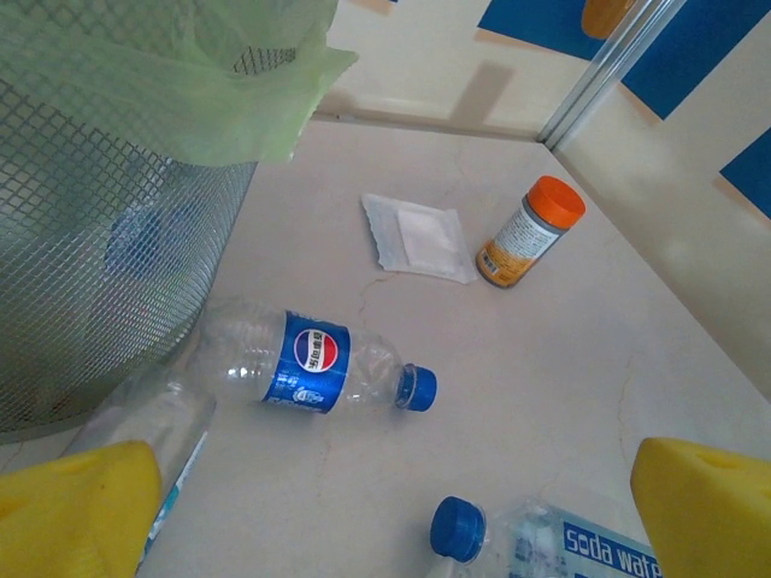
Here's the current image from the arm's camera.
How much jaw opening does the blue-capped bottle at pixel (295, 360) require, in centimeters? 5.3
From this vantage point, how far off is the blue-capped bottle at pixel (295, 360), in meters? 0.270
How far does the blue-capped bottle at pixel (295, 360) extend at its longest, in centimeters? 15.3
